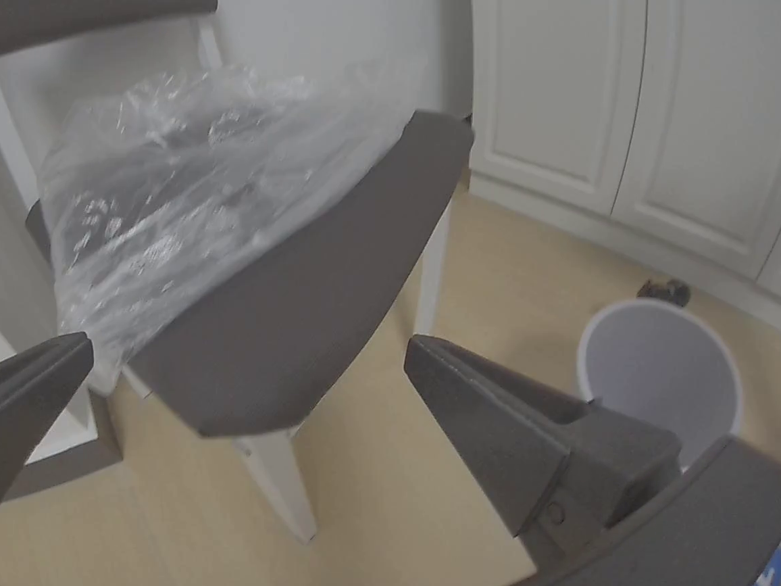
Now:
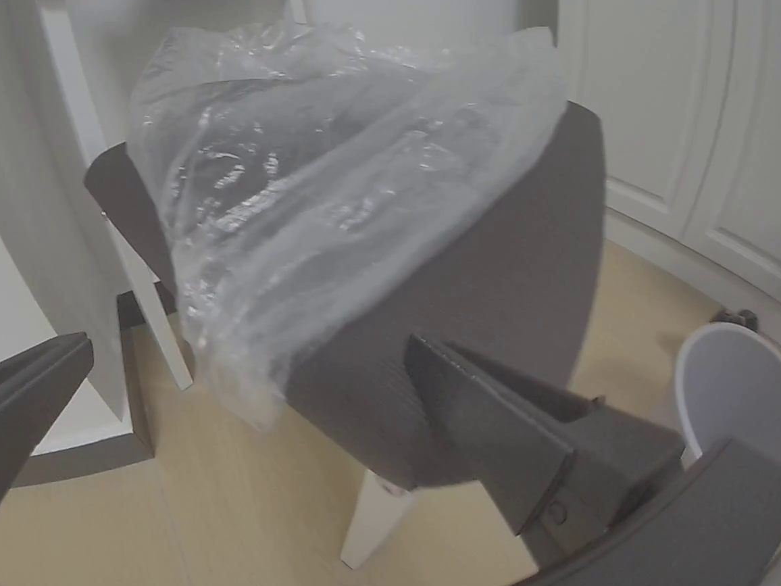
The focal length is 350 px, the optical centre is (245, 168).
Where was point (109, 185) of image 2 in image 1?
[39, 232]
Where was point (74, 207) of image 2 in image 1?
[27, 241]
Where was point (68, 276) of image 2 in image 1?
[26, 305]
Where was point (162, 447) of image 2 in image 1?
[129, 451]
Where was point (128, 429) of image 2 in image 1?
[94, 436]
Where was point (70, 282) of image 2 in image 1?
[28, 311]
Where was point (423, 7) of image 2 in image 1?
[339, 23]
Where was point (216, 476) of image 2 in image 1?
[178, 472]
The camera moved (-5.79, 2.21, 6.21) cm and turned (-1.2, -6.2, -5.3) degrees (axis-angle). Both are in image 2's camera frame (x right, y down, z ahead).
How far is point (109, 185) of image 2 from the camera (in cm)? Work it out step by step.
Match in image 1: (39, 232)
Lens distortion: too large to triangulate
Depth ≈ 27.0 cm
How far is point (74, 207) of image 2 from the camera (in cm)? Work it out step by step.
Match in image 1: (27, 241)
Lens distortion: too large to triangulate
Depth ≈ 55.3 cm
